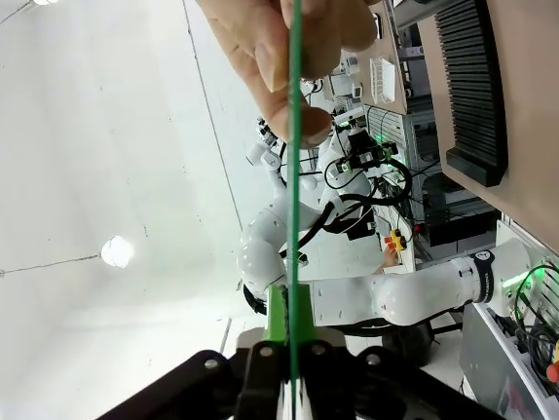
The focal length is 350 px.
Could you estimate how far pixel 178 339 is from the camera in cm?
409.6

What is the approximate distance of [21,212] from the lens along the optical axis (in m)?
4.264

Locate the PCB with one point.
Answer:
[294,162]

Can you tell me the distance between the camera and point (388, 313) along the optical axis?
0.716 metres

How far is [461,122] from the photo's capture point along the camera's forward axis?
62.1 centimetres

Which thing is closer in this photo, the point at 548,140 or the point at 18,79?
the point at 548,140

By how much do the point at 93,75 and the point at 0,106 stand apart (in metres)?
1.607

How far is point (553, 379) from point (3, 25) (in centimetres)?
680.9

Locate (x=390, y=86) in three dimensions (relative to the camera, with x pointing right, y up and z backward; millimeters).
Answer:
(560, 625, -1638)

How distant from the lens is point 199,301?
16.035 ft

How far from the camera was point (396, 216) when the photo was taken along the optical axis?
2.101 m

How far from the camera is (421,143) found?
1.765m

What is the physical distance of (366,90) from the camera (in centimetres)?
224.4

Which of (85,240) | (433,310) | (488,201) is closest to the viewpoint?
(488,201)

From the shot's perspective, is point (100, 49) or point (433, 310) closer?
point (433, 310)

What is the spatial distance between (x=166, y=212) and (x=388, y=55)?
186.69 inches

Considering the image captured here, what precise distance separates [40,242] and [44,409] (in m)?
2.650

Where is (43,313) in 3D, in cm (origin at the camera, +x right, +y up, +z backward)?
(-356.2, -156.5, -428.2)
